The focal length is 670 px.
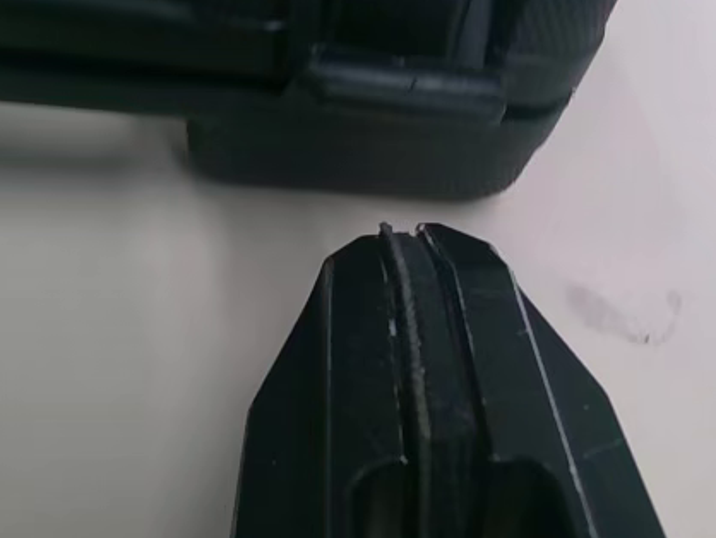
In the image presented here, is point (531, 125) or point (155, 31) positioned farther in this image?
point (531, 125)

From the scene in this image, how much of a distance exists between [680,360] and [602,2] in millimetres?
66

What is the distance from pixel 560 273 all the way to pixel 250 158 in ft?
0.21

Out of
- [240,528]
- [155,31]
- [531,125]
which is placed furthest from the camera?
[531,125]

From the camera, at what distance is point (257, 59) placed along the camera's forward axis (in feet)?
0.30

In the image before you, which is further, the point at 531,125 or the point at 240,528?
the point at 531,125

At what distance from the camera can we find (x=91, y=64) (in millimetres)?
91

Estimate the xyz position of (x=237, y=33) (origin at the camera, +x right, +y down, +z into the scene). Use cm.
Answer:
(-1.6, -3.1, 8.8)

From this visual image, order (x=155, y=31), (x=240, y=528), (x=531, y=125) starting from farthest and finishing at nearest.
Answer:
(x=531, y=125) > (x=155, y=31) > (x=240, y=528)

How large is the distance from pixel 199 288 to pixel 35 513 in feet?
0.13

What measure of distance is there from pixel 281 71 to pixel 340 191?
3.1 cm

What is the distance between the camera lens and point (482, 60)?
3.84 inches

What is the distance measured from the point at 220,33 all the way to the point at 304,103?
0.051 feet

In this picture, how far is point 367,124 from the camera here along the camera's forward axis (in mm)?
102

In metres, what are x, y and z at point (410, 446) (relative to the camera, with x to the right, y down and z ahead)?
(0.004, 0.015, 0.057)

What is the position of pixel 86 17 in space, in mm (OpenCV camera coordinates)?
(-35, -32, 84)

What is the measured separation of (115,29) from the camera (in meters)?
0.09

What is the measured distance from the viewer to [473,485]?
58mm

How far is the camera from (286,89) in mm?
95

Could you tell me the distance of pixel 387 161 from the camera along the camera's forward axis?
113 millimetres

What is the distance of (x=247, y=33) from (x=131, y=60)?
1.7 cm

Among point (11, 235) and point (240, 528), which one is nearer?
point (240, 528)

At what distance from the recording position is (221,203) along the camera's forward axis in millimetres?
122
